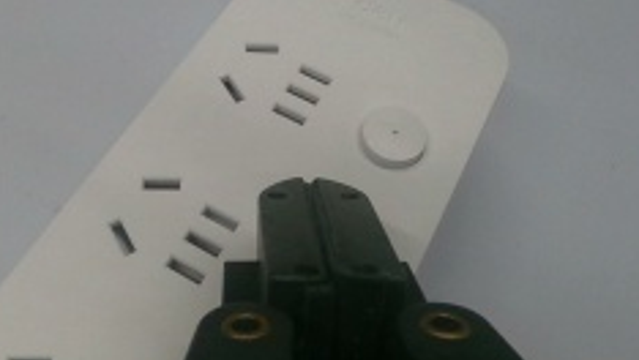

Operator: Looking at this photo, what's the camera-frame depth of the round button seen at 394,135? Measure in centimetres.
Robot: 13.3 cm
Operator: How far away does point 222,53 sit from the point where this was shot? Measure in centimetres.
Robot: 13.8 cm
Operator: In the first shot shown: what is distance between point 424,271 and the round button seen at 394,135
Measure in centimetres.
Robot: 4.0 cm
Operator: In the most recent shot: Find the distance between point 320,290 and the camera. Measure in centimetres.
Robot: 7.6 cm
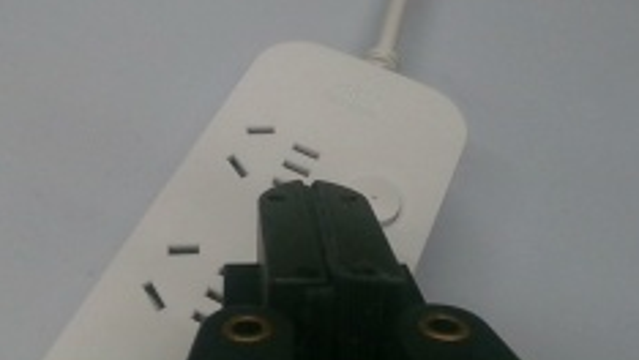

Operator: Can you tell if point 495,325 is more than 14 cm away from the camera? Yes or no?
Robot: Yes
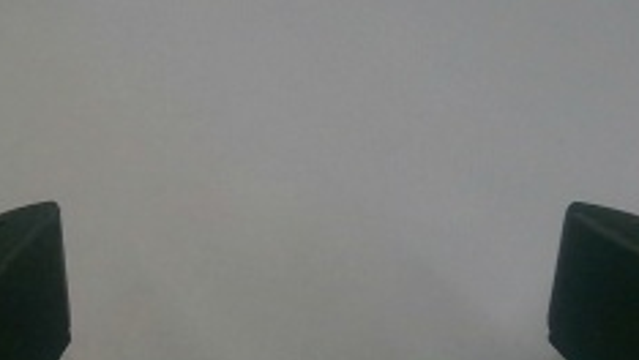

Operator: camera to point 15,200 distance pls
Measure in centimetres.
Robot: 20.1 cm
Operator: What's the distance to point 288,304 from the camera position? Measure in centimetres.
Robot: 17.7 cm
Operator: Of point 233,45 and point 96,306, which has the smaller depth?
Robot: Point 96,306
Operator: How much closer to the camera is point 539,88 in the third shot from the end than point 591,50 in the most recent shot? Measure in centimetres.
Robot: 9.6 cm
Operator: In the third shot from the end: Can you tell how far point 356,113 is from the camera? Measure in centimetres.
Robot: 13.6 cm
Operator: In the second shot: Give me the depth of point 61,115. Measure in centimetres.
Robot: 19.4 cm
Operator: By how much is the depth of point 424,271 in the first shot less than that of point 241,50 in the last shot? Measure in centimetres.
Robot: 12.3 cm
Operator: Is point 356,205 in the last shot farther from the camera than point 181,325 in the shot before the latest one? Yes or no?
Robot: Yes
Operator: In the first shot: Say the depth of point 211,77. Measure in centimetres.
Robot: 13.4 cm
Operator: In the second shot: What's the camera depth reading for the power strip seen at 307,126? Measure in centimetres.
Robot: 17.1 cm
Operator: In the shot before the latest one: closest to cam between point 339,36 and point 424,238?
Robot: Point 424,238
